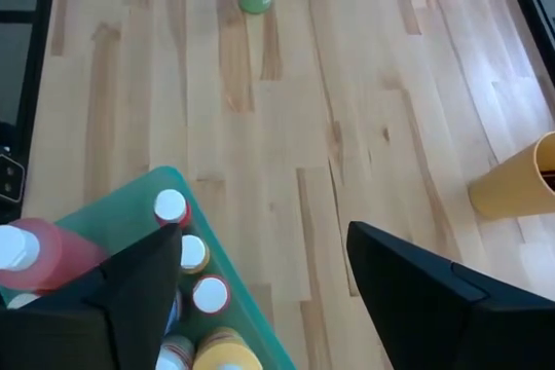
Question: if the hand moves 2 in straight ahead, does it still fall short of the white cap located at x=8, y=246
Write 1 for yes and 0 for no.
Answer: 1

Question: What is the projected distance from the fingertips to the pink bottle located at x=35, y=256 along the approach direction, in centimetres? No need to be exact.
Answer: 9 cm

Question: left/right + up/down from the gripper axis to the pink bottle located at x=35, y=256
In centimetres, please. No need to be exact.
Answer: left: 15 cm, down: 7 cm

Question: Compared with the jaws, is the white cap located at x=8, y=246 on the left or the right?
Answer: left

